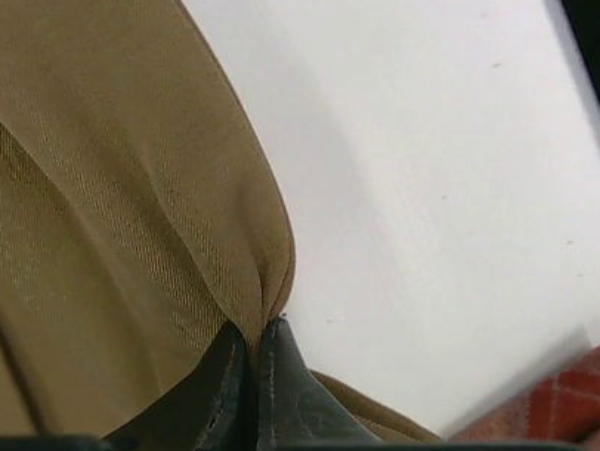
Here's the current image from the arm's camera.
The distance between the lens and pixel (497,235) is two hundred ninety-two millimetres.
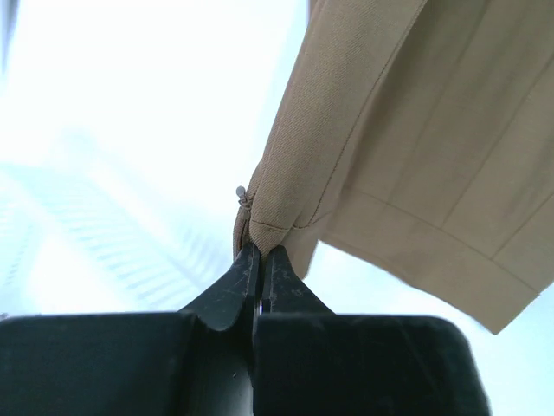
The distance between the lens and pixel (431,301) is two hundred fifty-eight millimetres.
